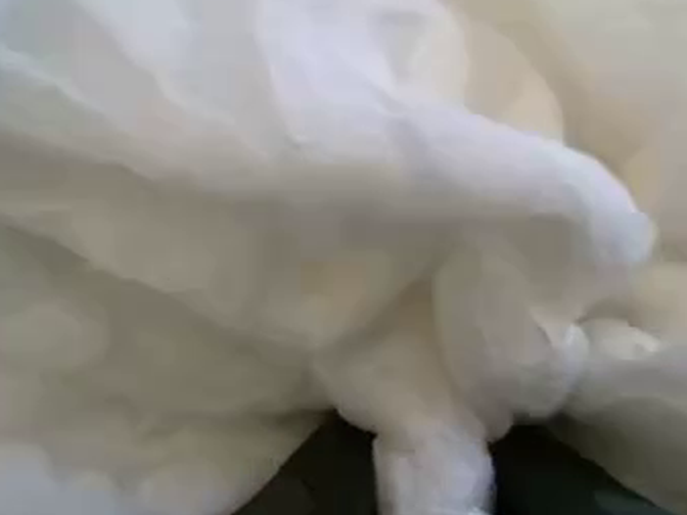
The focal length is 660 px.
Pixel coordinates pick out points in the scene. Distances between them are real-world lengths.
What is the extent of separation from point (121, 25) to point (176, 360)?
56mm

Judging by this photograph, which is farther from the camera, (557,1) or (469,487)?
(557,1)

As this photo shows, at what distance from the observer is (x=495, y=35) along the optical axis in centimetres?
12.5

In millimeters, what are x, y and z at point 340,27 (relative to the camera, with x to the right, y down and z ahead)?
(-1, -38, 112)

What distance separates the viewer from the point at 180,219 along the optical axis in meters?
0.105

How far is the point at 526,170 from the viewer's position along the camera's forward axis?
0.096 meters

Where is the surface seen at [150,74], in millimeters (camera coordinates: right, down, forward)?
(-31, -29, 107)

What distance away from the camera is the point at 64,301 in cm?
11.2

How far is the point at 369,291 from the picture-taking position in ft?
0.323

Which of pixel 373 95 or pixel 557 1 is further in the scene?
pixel 557 1

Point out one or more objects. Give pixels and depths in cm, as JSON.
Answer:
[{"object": "white garment", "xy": [432, 473], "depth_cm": 7.7}]

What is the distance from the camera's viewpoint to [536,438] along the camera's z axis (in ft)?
0.268

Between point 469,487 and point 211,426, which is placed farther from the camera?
point 211,426

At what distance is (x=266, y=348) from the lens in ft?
0.336

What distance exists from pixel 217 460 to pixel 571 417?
56 mm

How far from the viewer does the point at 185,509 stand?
0.102 m

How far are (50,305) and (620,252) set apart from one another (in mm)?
93
